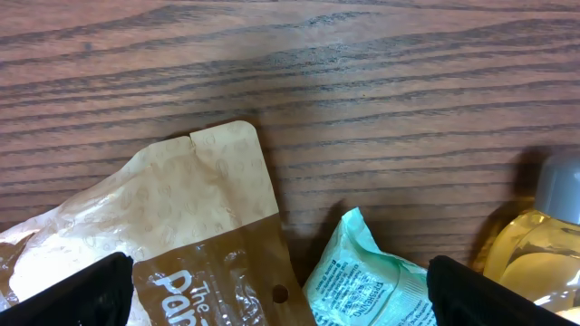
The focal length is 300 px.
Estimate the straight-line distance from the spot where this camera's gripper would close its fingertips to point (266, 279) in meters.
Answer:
0.033

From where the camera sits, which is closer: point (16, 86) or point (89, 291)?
point (89, 291)

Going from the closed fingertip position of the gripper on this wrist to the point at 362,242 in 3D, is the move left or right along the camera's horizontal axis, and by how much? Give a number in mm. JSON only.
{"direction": "right", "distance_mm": 32}

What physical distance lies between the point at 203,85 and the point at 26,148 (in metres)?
0.093

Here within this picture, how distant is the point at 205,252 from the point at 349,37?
0.111 m

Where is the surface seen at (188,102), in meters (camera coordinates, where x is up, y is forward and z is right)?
(0.028, 0.138, -0.046)

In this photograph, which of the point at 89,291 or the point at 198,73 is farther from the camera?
the point at 198,73

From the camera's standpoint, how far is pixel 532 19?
0.429 ft

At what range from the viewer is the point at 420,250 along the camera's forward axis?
0.501ft

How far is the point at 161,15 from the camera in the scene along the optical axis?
0.130 m

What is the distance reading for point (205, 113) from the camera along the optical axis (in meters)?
0.139

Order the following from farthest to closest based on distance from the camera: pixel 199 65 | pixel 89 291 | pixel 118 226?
pixel 199 65, pixel 118 226, pixel 89 291

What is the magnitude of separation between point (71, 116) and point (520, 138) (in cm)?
21.7

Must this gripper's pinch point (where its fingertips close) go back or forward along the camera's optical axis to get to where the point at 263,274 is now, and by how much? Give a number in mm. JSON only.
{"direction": "forward", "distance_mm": 28}

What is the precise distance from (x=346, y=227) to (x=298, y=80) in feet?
0.229

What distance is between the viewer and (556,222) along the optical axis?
0.411 feet

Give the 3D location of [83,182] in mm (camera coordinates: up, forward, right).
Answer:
(-10, 145, -101)

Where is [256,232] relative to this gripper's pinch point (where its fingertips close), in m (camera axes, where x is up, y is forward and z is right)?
(0.005, 0.028, -0.012)

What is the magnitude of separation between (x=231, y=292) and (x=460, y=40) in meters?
0.149

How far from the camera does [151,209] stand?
114mm

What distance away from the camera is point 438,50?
0.133 meters

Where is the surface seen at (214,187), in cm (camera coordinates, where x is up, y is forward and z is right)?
(-1.1, 11.9, -3.0)

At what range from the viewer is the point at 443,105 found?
0.138 m

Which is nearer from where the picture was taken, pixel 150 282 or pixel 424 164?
pixel 150 282

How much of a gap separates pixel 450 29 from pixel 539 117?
0.061 metres

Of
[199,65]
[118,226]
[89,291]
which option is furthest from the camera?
[199,65]

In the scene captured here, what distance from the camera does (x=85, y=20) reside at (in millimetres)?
130
